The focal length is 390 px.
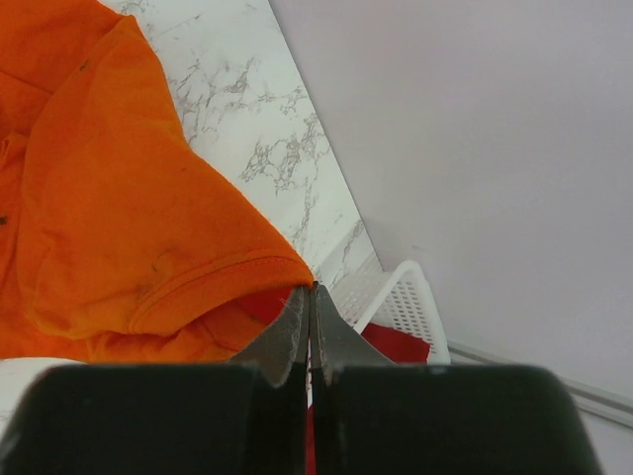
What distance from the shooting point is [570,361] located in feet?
1.623

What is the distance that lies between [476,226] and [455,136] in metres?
0.116

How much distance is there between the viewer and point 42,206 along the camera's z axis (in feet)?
0.852

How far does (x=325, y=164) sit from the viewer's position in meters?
0.504

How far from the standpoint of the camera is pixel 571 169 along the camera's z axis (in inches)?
13.28

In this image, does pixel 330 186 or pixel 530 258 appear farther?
pixel 330 186

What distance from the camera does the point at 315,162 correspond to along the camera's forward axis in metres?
0.490

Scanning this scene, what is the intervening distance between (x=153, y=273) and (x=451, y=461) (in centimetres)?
23.3

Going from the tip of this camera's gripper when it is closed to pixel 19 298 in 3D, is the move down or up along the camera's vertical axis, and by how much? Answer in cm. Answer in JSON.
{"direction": "down", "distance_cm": 2.2}

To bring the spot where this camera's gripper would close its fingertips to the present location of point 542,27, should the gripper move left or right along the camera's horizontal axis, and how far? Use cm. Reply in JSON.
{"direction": "right", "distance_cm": 17.1}

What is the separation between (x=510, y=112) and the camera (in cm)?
33.7

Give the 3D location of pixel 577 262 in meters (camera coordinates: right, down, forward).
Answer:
(0.271, 0.025, 0.395)

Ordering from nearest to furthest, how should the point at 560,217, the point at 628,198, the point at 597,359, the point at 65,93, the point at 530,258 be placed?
the point at 65,93
the point at 628,198
the point at 560,217
the point at 530,258
the point at 597,359

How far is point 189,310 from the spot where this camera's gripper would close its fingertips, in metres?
0.086

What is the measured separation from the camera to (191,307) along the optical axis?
20.3cm

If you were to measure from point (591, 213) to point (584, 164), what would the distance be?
5.2 centimetres

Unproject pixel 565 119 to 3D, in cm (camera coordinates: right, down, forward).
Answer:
(20.6, -9.8, 31.4)

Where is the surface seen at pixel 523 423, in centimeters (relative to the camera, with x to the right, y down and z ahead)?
(1.7, 1.5, 3.1)

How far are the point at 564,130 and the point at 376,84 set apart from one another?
181mm

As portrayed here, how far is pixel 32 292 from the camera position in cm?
26.4

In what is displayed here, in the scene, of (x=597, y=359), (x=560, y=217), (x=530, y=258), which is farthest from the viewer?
(x=597, y=359)

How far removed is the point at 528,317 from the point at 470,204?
0.593 feet

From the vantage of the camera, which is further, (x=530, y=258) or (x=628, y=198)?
(x=530, y=258)

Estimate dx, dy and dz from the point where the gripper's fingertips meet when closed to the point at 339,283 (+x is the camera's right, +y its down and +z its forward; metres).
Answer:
(0.037, 0.042, 0.394)

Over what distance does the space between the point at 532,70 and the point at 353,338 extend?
314 mm

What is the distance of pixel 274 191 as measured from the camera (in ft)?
1.475

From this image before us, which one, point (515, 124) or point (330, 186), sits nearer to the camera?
point (515, 124)
